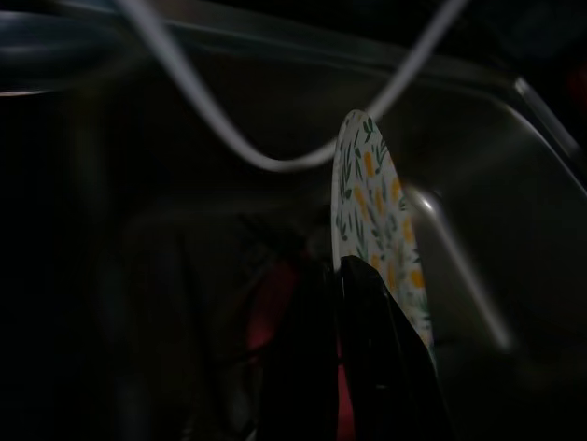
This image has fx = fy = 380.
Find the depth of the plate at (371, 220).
About 17.4 centimetres.
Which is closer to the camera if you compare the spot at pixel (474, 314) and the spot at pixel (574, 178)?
Going with the spot at pixel (574, 178).
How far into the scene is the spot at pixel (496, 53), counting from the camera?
The camera is 47.5 centimetres from the spot at pixel (496, 53).
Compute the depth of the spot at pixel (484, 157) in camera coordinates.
Approximately 48.0 centimetres.
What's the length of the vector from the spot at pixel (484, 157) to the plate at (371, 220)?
Estimated: 37.9 centimetres.
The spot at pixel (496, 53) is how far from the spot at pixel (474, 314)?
Around 34.0 centimetres, point to point.
